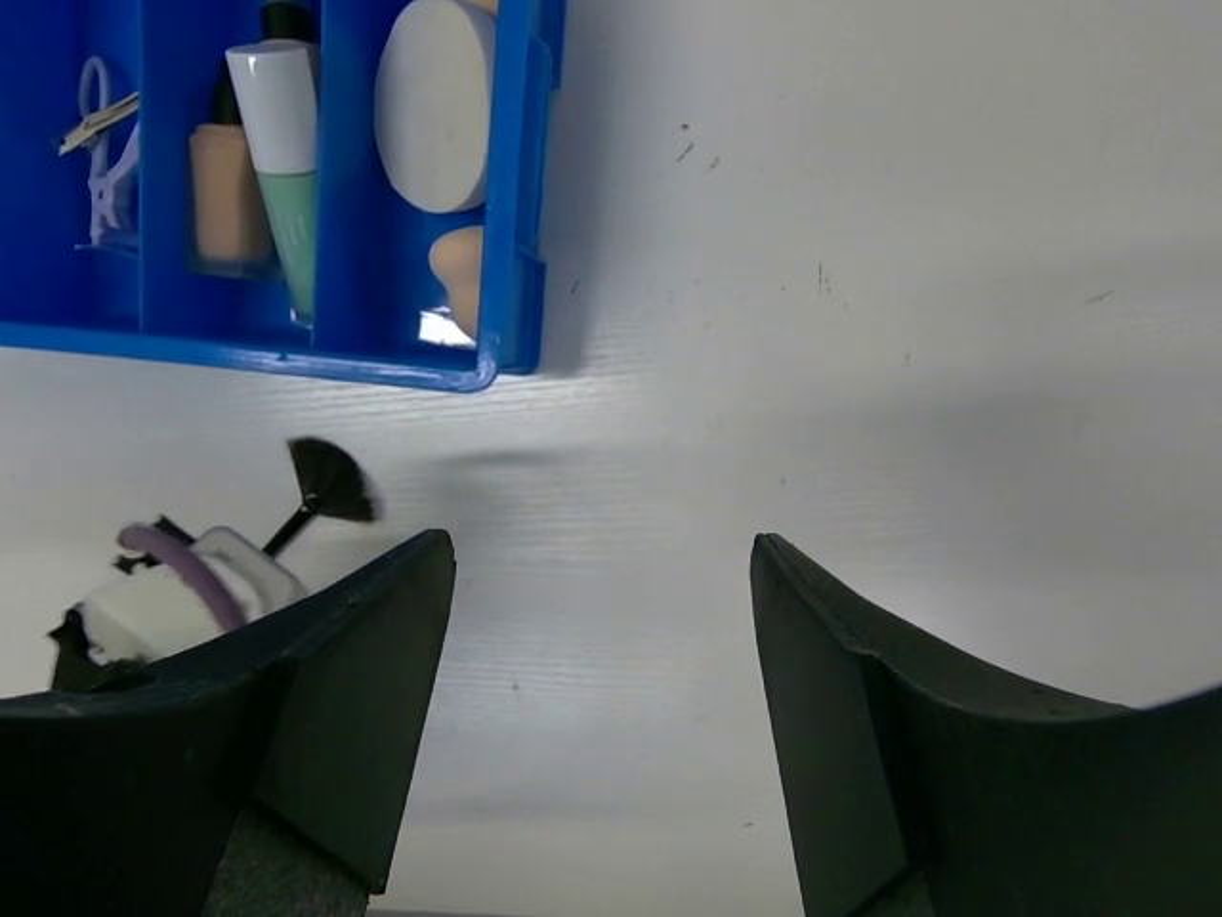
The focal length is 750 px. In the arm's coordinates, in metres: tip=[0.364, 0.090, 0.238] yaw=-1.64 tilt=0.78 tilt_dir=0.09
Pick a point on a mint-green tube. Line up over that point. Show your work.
Mint-green tube: pixel (291, 195)
Going straight down, the gripper lands at: (689, 445)
Offset right in the picture: about -0.165 m
Offset up in the picture: about 0.110 m
Picture right, in the arm's axes = (cos(yaw), sin(yaw)) = (cos(-1.64), sin(-1.64)) = (-0.069, -0.998)
Picture up, in the arm's axes = (-sin(yaw), cos(yaw)) = (0.998, -0.069)
Move = offset right * picture right + offset up * picture up = -0.165 * (-0.069, -0.998) + 0.110 * (0.998, -0.069) = (0.121, 0.157) m
Target = tip + move = (0.364, 0.090) + (0.121, 0.157) = (0.485, 0.247) m
Length of the move = sqrt(0.121^2 + 0.157^2) = 0.198 m
Already lined up (within 0.02 m)? 0.198 >= 0.02, so no
